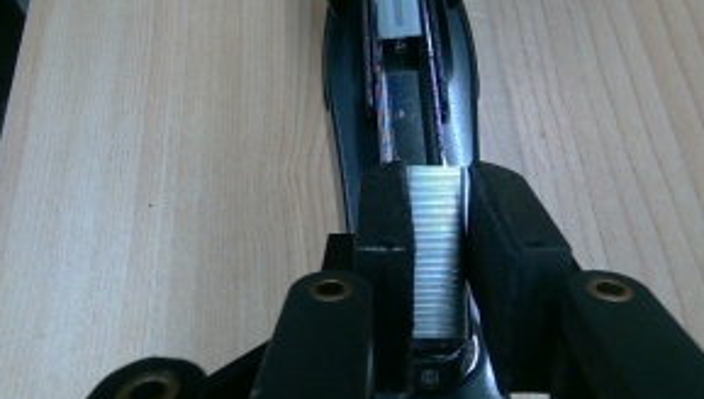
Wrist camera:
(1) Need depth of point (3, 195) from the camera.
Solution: 0.190 m
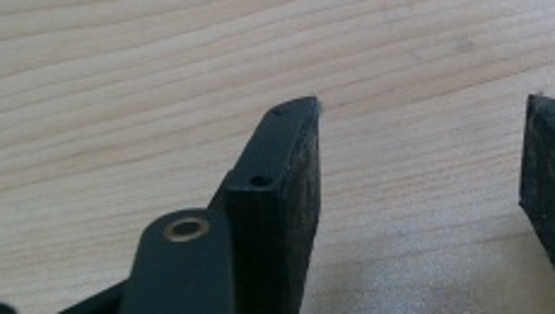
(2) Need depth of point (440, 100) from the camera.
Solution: 0.144 m
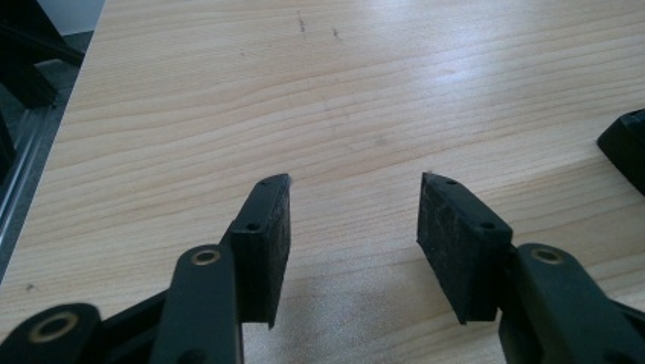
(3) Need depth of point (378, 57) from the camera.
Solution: 0.204 m
